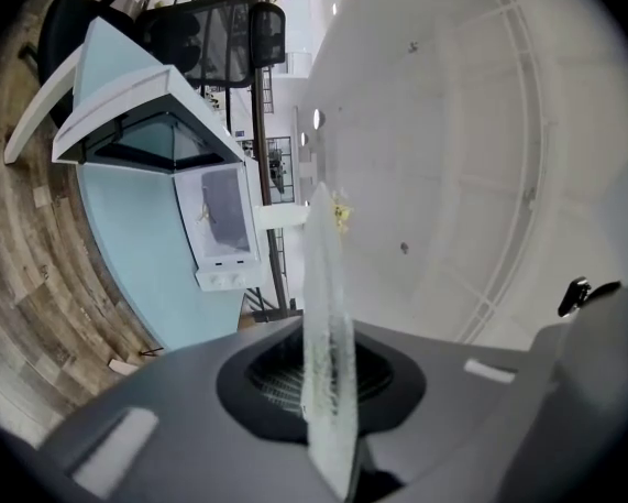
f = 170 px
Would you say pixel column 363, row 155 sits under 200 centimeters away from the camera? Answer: no
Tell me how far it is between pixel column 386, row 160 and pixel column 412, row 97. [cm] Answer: Best guess: 141 centimeters.
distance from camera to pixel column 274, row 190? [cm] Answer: 689 centimeters or so.
